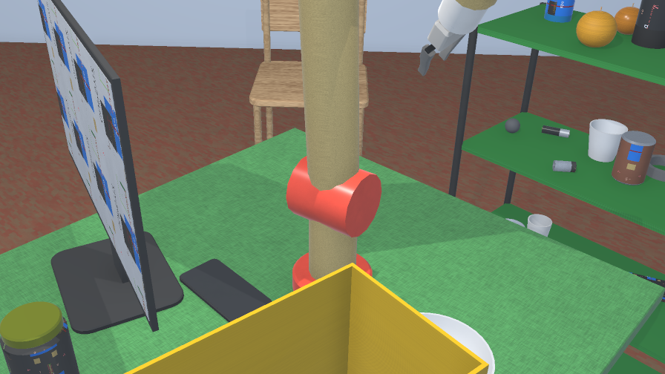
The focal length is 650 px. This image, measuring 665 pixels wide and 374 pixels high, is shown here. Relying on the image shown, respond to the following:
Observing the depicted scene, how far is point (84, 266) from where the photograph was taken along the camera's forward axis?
1.076m

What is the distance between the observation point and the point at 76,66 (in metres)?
0.832

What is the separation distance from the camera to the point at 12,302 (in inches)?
39.78

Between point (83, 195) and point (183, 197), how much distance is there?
1541 mm

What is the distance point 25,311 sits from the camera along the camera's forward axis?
78.0 cm

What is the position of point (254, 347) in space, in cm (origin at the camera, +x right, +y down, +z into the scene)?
(-8.3, 17.2, 69.7)

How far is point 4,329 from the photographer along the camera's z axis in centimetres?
75.2

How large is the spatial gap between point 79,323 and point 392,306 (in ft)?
1.667

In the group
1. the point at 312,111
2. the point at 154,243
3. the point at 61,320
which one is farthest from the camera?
the point at 154,243

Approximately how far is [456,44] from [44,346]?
751 mm

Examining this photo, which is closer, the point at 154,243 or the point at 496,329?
the point at 496,329

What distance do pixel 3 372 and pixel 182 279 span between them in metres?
0.284

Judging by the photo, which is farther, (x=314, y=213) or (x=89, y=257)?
(x=89, y=257)

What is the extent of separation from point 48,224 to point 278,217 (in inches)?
61.97

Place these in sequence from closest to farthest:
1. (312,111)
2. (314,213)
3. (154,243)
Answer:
(312,111) < (314,213) < (154,243)

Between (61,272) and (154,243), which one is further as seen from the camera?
(154,243)

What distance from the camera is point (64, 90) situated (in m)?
1.018

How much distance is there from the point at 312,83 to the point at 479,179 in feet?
6.877

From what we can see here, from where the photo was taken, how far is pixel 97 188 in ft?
3.112

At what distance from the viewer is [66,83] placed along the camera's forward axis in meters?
0.977

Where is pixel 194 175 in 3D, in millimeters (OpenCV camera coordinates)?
(-288, -24, 1360)

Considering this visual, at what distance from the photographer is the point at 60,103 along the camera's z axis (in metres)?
1.125

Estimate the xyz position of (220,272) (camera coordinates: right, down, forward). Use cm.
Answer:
(-18.4, 14.0, 107.0)
